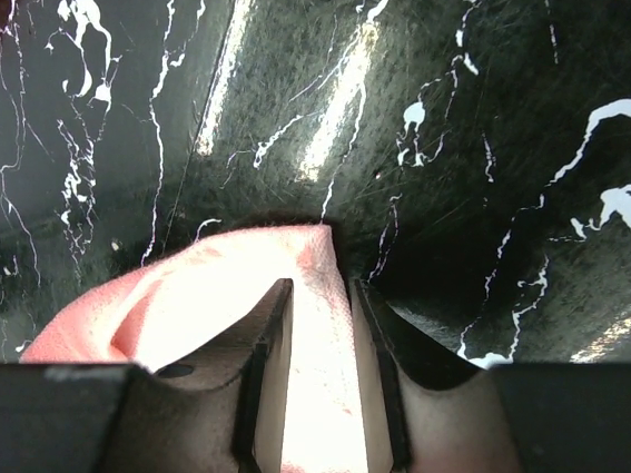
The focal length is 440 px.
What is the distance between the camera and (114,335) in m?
0.212

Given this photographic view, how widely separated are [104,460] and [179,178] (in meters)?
0.154

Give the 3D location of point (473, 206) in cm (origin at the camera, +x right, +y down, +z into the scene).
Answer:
(4.5, -0.9, 12.2)

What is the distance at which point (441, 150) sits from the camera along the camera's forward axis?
0.121 metres

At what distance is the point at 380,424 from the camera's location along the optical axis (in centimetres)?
7.7

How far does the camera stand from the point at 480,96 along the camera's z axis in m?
0.110

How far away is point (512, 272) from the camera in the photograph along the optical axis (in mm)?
123

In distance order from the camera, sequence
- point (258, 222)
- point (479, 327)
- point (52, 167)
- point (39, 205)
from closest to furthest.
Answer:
1. point (479, 327)
2. point (258, 222)
3. point (52, 167)
4. point (39, 205)

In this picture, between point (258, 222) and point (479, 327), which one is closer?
point (479, 327)

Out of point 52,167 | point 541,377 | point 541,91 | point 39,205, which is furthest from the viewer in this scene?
point 39,205

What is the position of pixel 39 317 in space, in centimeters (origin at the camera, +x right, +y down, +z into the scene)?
(-18.1, 5.3, 28.9)

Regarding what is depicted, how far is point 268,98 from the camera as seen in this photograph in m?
0.142

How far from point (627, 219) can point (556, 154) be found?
0.023 m

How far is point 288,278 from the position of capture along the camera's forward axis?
151mm

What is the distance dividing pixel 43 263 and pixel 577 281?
0.889 feet

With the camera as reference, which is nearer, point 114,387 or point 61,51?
point 114,387

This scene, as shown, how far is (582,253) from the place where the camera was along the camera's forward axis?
112mm

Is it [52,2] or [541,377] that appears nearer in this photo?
[541,377]

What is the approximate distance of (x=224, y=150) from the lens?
0.159 m

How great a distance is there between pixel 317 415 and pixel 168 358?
0.267ft

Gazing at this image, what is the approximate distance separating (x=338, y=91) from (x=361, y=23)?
0.064 ft

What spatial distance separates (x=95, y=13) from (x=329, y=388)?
6.63 inches

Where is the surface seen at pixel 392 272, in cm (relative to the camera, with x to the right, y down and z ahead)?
(2.5, 1.2, 14.3)
